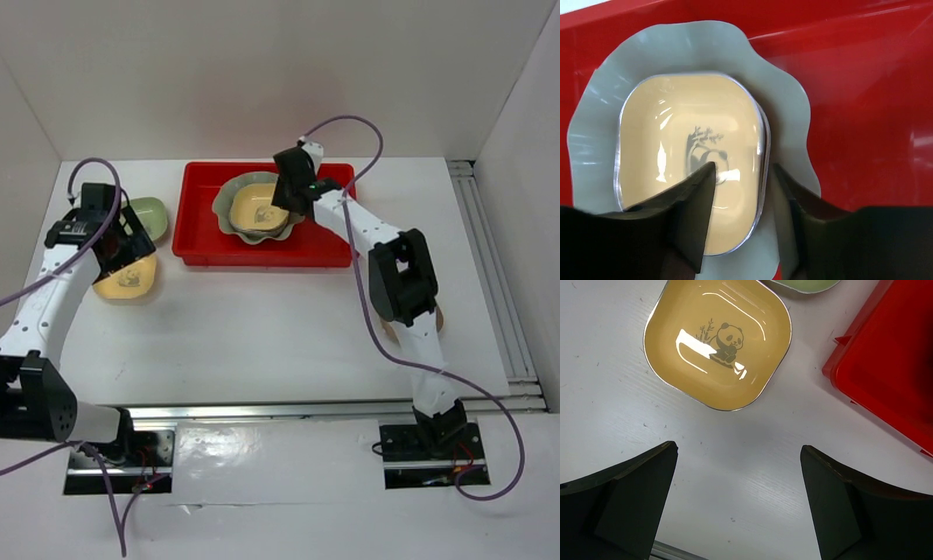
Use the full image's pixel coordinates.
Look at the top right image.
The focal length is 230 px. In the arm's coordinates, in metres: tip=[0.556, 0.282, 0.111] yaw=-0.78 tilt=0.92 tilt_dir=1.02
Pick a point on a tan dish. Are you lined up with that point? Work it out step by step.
Tan dish: pixel (665, 151)
Going straight down, the gripper lands at: (755, 164)
Gap right in the image ≈ -0.095 m
Gap up in the image ≈ 0.007 m
Image right, in the arm's axes = (cos(yaw), sin(yaw)) = (cos(-0.78), sin(-0.78)) = (0.711, -0.703)
Image up, in the arm's axes = (-sin(yaw), cos(yaw)) = (0.703, 0.711)
Move = gap right * image right + gap up * image up = -0.095 * (0.711, -0.703) + 0.007 * (0.703, 0.711) = (-0.063, 0.072) m
Goal = tip + move = (0.556, 0.282) + (-0.063, 0.072) = (0.493, 0.354) m
Length of the move = sqrt((-0.063)^2 + 0.072^2) = 0.096 m
Lined up (within 0.02 m)? 0.096 >= 0.02, so no
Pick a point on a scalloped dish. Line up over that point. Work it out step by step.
Scalloped dish: pixel (595, 116)
Going straight down, the gripper lands at: (755, 164)
Gap right in the image ≈ -0.150 m
Gap up in the image ≈ 0.040 m
Image right, in the arm's axes = (cos(yaw), sin(yaw)) = (cos(-0.78), sin(-0.78)) = (0.711, -0.703)
Image up, in the arm's axes = (-sin(yaw), cos(yaw)) = (0.703, 0.711)
Move = gap right * image right + gap up * image up = -0.150 * (0.711, -0.703) + 0.040 * (0.703, 0.711) = (-0.079, 0.134) m
Goal = tip + move = (0.556, 0.282) + (-0.079, 0.134) = (0.477, 0.416) m
Length of the move = sqrt((-0.079)^2 + 0.134^2) = 0.156 m
Already lined up (within 0.02 m)? 0.156 >= 0.02, so no
